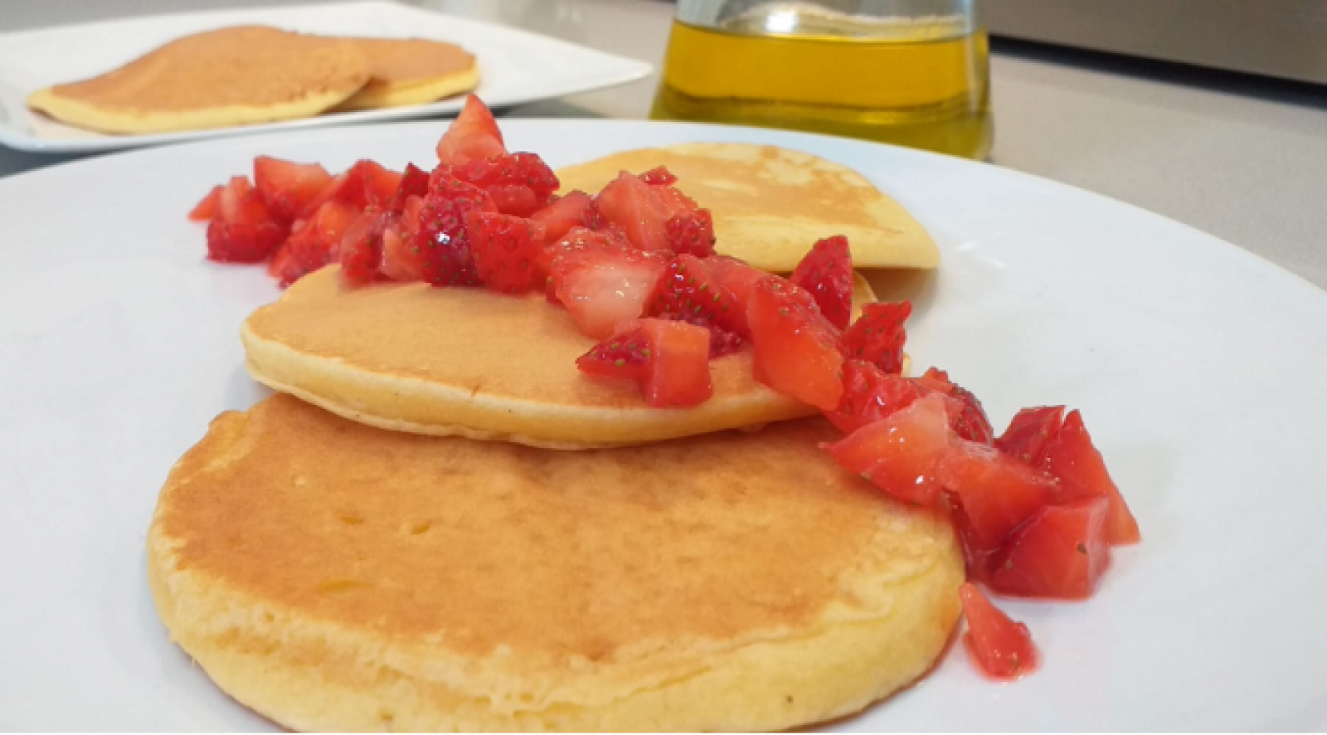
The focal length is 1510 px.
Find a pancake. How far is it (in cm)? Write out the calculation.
Location: (539, 581)
Endpoints: (148, 562), (957, 601)
Size in the image = sqrt((957 - 148)**2 + (601 - 562)**2) = 810 px
Physical size ~ 10.5 cm
Depth = focal length * physical size / size in the image = 1510 * 10.5 / 810 = 19.6 cm
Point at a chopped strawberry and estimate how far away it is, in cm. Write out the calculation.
Location: (657, 361)
Endpoints: (581, 356), (709, 370)
Size in the image = sqrt((709 - 581)**2 + (370 - 356)**2) = 129 px
Physical size ~ 1.8 cm
Depth = focal length * physical size / size in the image = 1510 * 1.8 / 129 = 21.1 cm
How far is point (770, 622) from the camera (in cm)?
18.8
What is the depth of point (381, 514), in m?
0.21
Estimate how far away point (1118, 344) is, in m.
0.26
